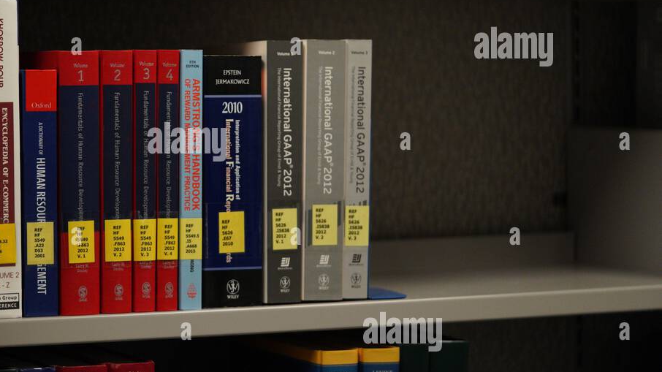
the red book at 116,177 maximum length - 23 centimeters.
real length of the navy blue book at 233,183 - 23 centimeters.
true distance the navy blue book at 233,183 to the blue book at 191,181 - 4 centimeters.
the red book at 116,177 distance from viewpoint - 155 centimeters.
